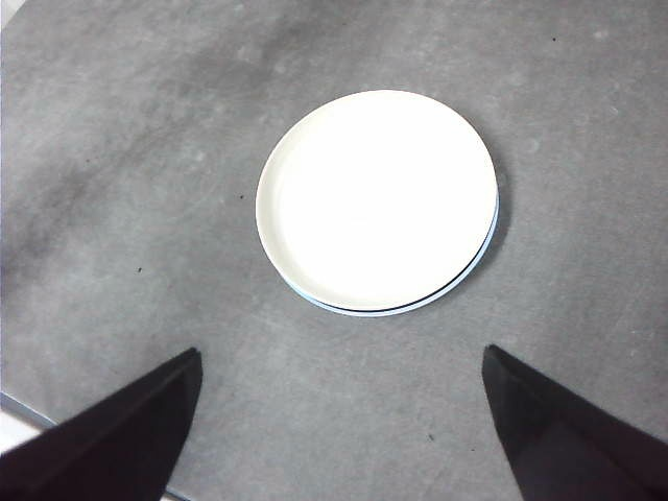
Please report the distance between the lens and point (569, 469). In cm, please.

Around 8.4 cm.

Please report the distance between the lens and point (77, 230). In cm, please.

Around 50.6 cm.

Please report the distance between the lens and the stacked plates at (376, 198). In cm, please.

Around 42.5 cm.

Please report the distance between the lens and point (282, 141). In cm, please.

Around 46.1 cm.

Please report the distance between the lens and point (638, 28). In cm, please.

Around 44.1 cm.

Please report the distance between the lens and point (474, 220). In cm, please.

Around 38.2 cm.

